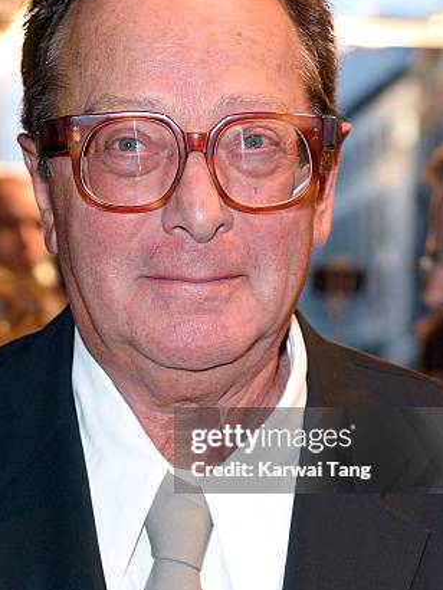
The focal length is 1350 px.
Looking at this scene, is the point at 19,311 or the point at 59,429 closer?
the point at 59,429

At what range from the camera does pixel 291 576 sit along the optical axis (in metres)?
1.79

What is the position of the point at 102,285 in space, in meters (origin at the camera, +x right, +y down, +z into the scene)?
(-0.16, -0.01, 1.80)

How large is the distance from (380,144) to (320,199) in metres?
5.79

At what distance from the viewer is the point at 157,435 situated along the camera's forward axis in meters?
1.91

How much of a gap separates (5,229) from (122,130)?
11.9ft

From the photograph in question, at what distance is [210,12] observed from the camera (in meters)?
1.81

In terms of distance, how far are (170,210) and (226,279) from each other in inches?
4.8

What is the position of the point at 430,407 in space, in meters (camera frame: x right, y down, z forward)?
(0.32, 0.17, 2.05)

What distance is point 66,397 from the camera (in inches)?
74.6

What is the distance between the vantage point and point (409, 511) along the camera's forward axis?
1881mm

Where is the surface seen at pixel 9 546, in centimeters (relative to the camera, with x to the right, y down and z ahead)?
(-27, 32, 174)

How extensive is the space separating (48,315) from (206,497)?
4.87 feet

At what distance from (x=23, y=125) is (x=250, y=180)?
412 mm

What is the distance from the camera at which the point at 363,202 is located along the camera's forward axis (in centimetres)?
706

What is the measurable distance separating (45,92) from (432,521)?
0.81 metres

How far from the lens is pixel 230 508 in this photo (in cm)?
183

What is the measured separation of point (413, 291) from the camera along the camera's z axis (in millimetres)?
7381

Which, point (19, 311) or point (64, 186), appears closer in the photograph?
point (64, 186)

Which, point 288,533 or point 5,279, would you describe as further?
point 5,279

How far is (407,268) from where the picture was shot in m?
7.39
